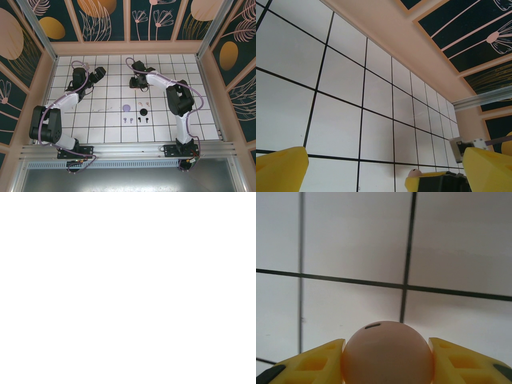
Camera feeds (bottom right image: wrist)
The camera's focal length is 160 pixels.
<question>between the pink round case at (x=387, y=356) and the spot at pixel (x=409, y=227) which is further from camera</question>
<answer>The spot at pixel (x=409, y=227)</answer>
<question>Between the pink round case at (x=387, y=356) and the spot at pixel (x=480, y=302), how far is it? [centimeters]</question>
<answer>8.7 centimeters</answer>
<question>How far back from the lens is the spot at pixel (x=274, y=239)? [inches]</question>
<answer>6.0 inches</answer>
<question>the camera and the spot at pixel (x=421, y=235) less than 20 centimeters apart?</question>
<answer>Yes</answer>
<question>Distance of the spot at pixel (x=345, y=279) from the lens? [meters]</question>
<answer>0.140 meters</answer>
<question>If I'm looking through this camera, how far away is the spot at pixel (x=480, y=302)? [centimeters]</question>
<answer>11.7 centimeters</answer>
